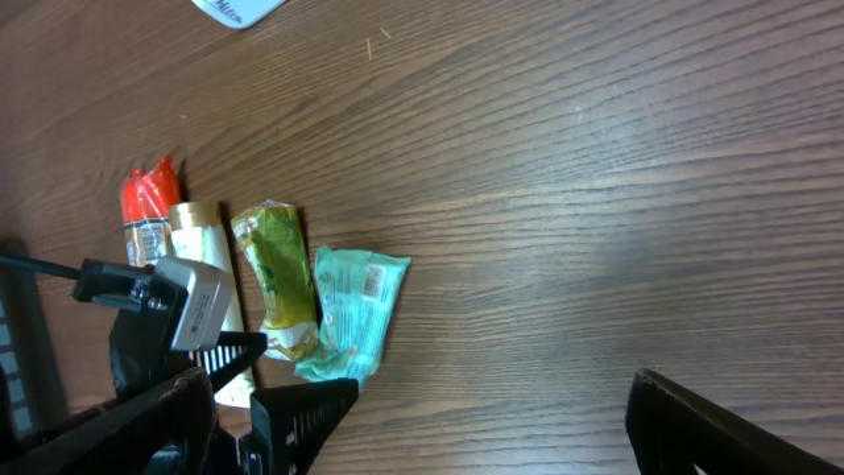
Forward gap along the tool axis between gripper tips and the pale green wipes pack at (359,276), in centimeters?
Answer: Roughly 23.8 centimeters ahead of the tips.
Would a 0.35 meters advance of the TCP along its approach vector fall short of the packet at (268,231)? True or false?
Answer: False.
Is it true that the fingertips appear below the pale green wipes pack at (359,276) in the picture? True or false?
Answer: True.
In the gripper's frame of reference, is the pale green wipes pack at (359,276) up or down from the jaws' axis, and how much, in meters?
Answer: For the arm to point straight at the pale green wipes pack at (359,276), its up/down shift in gripper coordinates is 0.108 meters down.
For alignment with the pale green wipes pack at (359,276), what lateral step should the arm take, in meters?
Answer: For the pale green wipes pack at (359,276): 0.051 meters left.
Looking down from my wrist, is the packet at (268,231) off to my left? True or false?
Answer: True.
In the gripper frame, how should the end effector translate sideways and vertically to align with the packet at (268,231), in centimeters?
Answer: The in-plane displacement from the gripper axis to the packet at (268,231) amounts to 13.4 centimeters left and 8.2 centimeters down.
